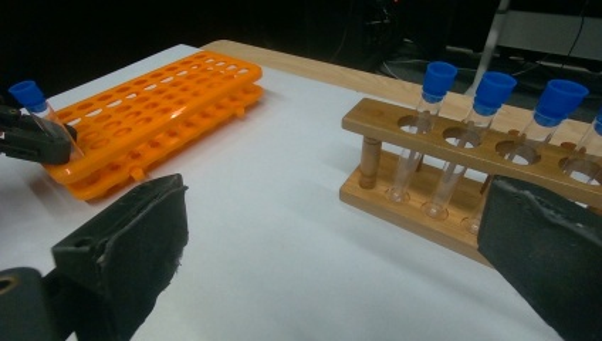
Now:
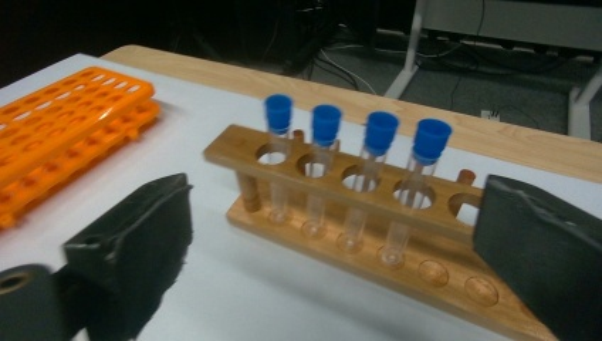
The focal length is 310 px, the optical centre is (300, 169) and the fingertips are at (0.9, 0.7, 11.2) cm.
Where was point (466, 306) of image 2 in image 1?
out of view
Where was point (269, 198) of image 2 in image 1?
[390, 175]
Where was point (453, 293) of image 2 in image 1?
out of view
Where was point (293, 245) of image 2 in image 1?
[410, 224]
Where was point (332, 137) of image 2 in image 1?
[498, 105]
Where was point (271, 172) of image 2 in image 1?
[418, 140]
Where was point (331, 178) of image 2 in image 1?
[484, 149]
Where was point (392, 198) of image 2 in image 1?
[560, 172]
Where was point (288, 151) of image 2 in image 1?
[433, 123]
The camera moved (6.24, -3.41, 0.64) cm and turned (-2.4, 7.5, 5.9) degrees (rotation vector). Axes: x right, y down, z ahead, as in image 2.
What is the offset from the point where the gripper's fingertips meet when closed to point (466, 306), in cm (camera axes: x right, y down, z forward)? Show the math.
Match in image 1: out of view, so can't triangulate
Depth ≈ 19.6 cm
Right of the camera = (x - centre x) · depth / focal length = (466 - 300) · 19.6 / 310 = 10.5 cm
Down from the camera = (y - centre y) · depth / focal length = (306 - 169) · 19.6 / 310 = 8.7 cm
Offset = (right, down, depth) - fingertips = (10.5, 8.7, 19.6) - (0.9, 0.7, 11.2) = (9.6, 8.0, 8.4) cm
Between the fingers? no
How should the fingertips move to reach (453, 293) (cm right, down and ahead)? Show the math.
Match in image 1: out of view, so can't triangulate
Depth ≈ 20.2 cm
Right of the camera = (x - centre x) · depth / focal length = (453 - 300) · 20.2 / 310 = 10.0 cm
Down from the camera = (y - centre y) · depth / focal length = (293 - 169) · 20.2 / 310 = 8.1 cm
Offset = (right, down, depth) - fingertips = (10.0, 8.1, 20.2) - (0.9, 0.7, 11.2) = (9.1, 7.4, 9.0) cm
Between the fingers? no
